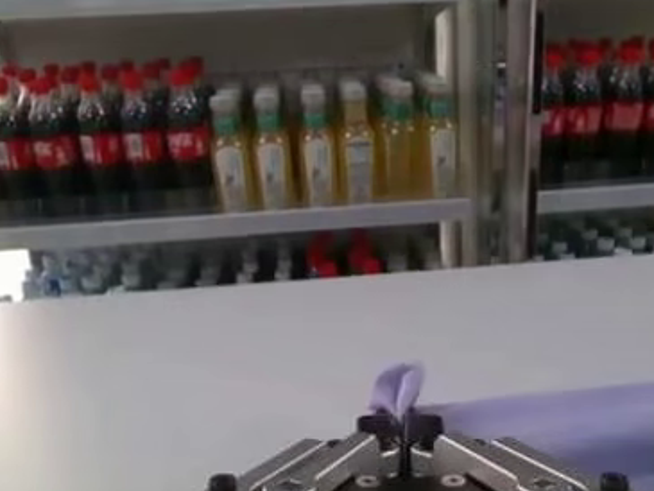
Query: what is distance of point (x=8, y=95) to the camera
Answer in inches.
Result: approx. 39.7 inches
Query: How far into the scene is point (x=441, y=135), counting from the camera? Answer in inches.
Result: approx. 39.8 inches
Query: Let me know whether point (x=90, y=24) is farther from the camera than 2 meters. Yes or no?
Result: no
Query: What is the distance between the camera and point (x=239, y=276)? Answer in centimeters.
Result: approx. 113.4 centimeters
